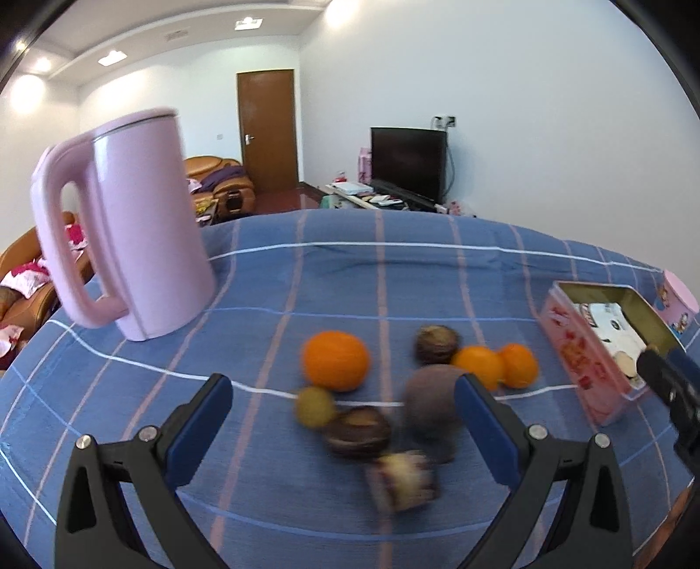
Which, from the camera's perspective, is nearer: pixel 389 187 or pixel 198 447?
pixel 198 447

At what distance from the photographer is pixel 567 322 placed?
0.187 m

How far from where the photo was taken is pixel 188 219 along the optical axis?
0.230 metres

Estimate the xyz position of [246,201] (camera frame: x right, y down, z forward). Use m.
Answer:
(-1.116, -1.147, 2.837)

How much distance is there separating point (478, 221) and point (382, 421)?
0.895 feet

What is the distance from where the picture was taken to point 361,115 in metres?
2.075

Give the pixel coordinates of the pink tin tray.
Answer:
[586, 372]

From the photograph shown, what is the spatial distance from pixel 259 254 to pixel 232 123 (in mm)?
4049

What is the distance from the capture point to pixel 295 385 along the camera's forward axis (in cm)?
18.4

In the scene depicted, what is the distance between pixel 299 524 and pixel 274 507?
17 millimetres

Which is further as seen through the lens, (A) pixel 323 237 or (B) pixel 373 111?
(B) pixel 373 111

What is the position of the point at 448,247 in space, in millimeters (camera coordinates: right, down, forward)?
(118, -58, 280)

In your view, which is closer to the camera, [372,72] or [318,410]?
[318,410]

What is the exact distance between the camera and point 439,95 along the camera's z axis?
123.5 centimetres

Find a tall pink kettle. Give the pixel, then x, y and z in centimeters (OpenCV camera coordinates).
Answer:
(136, 228), at (-17.7, -6.1, 17.4)

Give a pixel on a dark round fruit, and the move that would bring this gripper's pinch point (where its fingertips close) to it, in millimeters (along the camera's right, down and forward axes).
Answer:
(433, 405), offset (49, 22, -1)

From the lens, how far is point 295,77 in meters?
3.052

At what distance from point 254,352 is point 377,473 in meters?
0.140

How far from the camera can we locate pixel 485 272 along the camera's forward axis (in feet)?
0.882

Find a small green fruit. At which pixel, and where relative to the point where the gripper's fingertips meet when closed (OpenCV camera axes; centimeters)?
[315,406], offset (-1.6, 2.9, 2.0)

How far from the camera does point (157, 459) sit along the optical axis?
52mm
